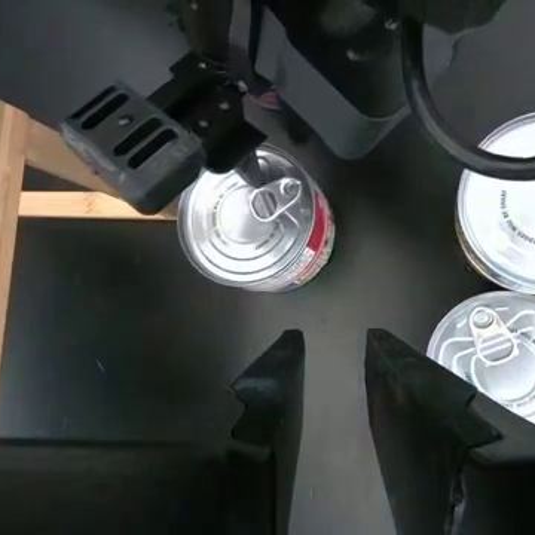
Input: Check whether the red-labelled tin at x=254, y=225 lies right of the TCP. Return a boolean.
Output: false
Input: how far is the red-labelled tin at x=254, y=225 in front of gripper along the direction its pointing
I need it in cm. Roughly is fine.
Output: About 18 centimeters, forward only.
